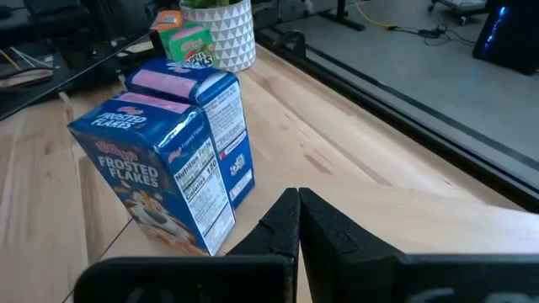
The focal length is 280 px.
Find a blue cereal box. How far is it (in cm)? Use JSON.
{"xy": [143, 135], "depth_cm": 14.8}
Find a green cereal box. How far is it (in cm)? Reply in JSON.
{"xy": [189, 43], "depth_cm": 40.7}
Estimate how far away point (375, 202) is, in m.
0.254
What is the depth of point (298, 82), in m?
0.512
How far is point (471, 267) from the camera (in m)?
0.035
